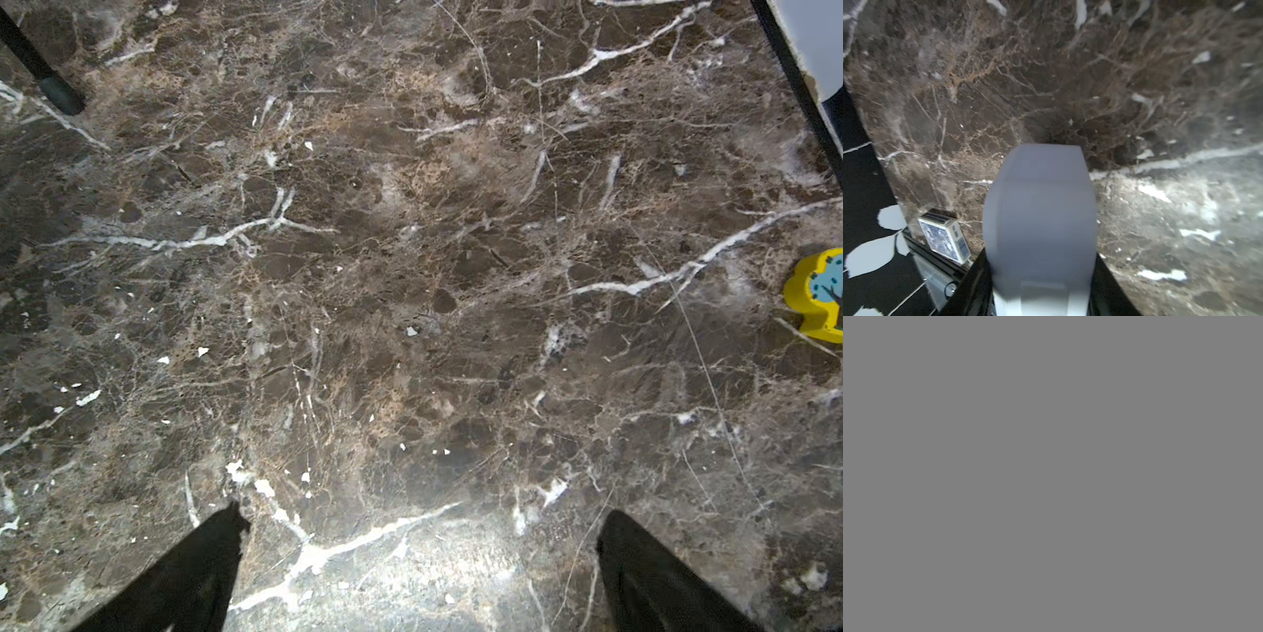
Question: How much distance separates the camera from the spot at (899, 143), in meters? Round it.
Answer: 0.26 meters

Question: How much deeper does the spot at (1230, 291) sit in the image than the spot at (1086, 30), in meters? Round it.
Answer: 0.02 meters

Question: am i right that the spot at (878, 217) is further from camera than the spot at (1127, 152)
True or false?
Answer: True

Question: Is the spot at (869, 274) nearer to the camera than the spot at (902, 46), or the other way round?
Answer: The spot at (902, 46)

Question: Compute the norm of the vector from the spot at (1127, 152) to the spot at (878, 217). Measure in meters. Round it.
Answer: 0.52 meters

